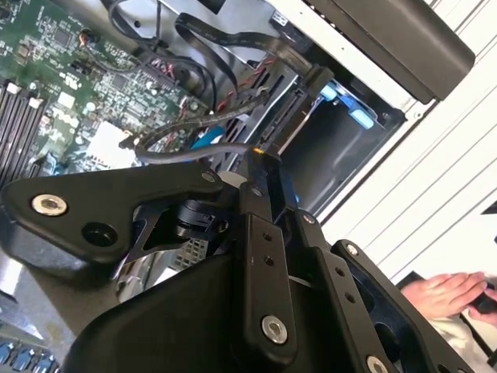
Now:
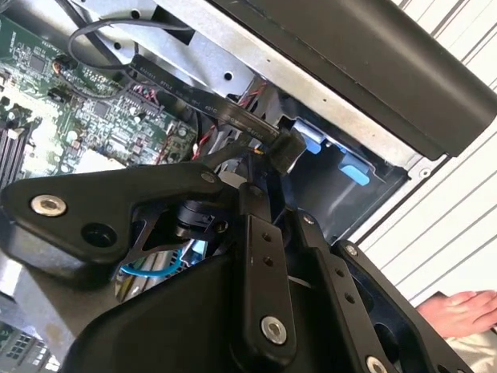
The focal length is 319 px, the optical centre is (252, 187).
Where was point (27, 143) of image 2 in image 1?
[44, 115]
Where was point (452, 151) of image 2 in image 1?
[440, 95]
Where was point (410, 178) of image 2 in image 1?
[406, 119]
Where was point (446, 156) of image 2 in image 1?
[434, 100]
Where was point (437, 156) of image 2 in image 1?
[428, 100]
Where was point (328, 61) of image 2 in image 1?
[347, 15]
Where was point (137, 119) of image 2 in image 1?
[154, 92]
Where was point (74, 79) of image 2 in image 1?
[96, 52]
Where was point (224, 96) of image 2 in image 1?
[245, 62]
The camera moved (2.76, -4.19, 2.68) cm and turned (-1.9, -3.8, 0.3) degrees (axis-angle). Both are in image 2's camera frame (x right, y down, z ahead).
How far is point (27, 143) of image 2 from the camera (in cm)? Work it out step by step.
Match in image 1: (44, 115)
Lens distortion: small
With the camera's turn undone = (44, 115) rotated by (1.9, 3.8, -0.3) degrees = (71, 108)
Parallax in x = 71 - 27 = 44 px
Pixels from centre = 71 - 252 = -181 px
Depth = (focal length * move right - pixels from centre * move ahead) / parallax = (319 * 2.76 - (-181) * 2.68) / 44 = (880.44 - (-485.08)) / 44 = 1365.52 / 44 = 31.0 cm
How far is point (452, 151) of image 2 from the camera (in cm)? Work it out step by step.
Match in image 1: (440, 95)
Lens distortion: small
With the camera's turn undone = (440, 95) rotated by (1.9, 3.8, -0.3) degrees = (471, 78)
Parallax in y = 78 - 151 = -73 px
Pixels from centre = 78 - 187 = -109 px
Depth = (focal length * move down - pixels from centre * move ahead) / parallax = (319 * (-4.19) - (-109) * 2.68) / (-73) = (-1336.61 - (-292.12)) / (-73) = -1044.49 / (-73) = 14.3 cm
